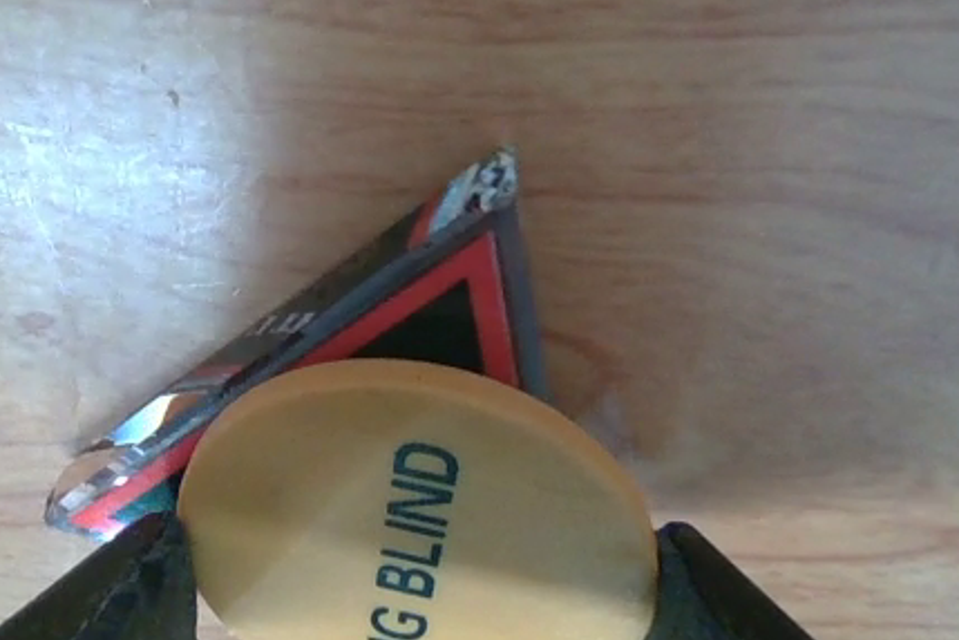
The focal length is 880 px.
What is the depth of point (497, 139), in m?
0.081
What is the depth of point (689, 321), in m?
0.090
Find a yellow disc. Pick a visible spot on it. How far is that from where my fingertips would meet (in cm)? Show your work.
Where the fingertips would meet: pixel (424, 553), depth: about 9.6 cm
Yellow disc: pixel (419, 540), depth: about 8.4 cm
Forward = object depth - fingertip depth = 8.4 - 9.6 = -1.2 cm
Right of the fingertips: about -0.1 cm
Down from the fingertips: about -0.5 cm
Total distance = sqrt(forward^2 + right^2 + down^2) = sqrt((-1.2)^2 + (-0.1)^2 + (-0.5)^2) = 1.3 cm
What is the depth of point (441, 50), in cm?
7.8
